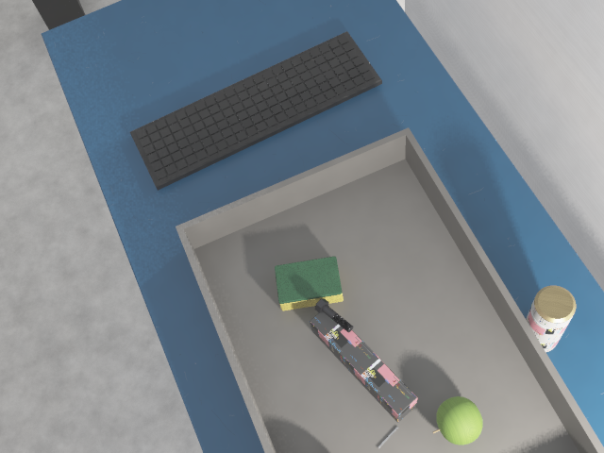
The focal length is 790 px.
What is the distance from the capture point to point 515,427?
43.05 inches

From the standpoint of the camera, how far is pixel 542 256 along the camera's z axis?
1208 millimetres

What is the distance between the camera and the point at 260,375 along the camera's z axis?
1167mm

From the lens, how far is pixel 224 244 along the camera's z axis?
4.173ft

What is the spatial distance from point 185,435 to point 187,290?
0.90 meters

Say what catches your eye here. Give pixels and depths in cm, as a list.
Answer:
- keyboard (254, 109): 137.0 cm
- sponge (308, 283): 118.7 cm
- bolt (332, 315): 113.2 cm
- can (551, 314): 102.6 cm

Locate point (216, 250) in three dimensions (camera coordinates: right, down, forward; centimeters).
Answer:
(-13.8, 3.9, 126.9)

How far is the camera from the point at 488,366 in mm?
1136

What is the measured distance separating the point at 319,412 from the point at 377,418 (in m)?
0.08

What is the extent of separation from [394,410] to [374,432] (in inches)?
2.28

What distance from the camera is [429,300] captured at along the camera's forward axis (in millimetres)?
1192

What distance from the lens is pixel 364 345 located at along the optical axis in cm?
112.3

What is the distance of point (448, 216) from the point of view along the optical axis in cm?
120.4

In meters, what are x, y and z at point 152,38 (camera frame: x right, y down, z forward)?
(-0.285, -0.358, 1.493)

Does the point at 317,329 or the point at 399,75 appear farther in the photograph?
the point at 399,75

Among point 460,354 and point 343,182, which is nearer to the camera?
point 460,354

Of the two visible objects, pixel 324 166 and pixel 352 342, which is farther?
pixel 324 166

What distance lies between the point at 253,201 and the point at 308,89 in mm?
270
